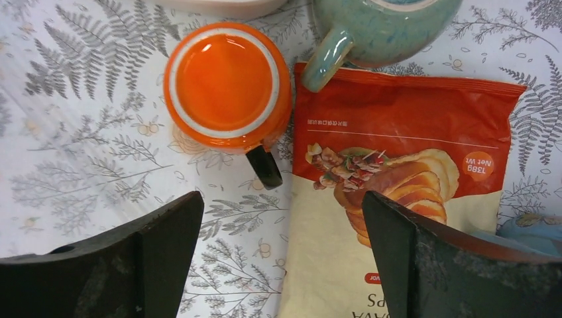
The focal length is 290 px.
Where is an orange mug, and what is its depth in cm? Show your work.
Pixel: (227, 85)
Endpoints: (208, 146), (274, 43)
Apparent size = √((274 - 208)² + (146 - 43)²) = 122 px
True size ≈ 7.8 cm
Distance from the camera = focal length × true size / apparent size = 290 × 7.8 / 122 = 18.5 cm
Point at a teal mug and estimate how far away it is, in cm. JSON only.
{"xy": [378, 26], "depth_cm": 18.5}
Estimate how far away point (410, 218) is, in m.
0.102
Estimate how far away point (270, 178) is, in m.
0.215
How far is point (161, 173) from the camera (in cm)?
26.8
